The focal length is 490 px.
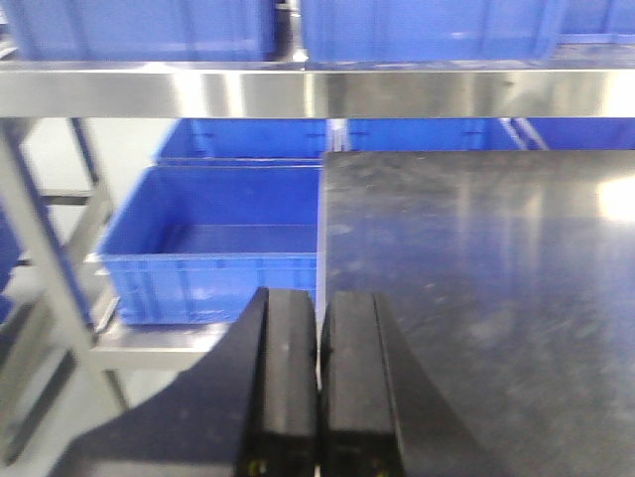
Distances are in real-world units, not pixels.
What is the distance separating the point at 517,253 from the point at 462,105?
0.219 metres

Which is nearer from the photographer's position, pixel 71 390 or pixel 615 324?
pixel 615 324

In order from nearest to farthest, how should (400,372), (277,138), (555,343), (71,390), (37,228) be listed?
(400,372), (555,343), (37,228), (71,390), (277,138)

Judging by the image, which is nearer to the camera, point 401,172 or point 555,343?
point 555,343

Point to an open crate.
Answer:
[198, 249]

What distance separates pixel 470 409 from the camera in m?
0.330

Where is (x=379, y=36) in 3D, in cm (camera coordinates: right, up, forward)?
(9.3, 22.8, 62.3)

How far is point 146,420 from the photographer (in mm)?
65

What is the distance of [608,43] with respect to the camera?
2.313 feet

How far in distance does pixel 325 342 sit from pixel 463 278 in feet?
1.190

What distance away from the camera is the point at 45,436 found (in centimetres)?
111.8

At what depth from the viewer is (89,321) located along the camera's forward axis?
882 mm

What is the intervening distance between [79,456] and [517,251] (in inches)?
18.25

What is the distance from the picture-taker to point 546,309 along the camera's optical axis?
0.402m

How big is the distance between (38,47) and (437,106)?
19.98 inches

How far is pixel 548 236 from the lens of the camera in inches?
18.95

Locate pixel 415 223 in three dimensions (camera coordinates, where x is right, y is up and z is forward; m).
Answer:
(0.112, -0.007, 0.504)

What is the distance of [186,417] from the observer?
0.221 feet
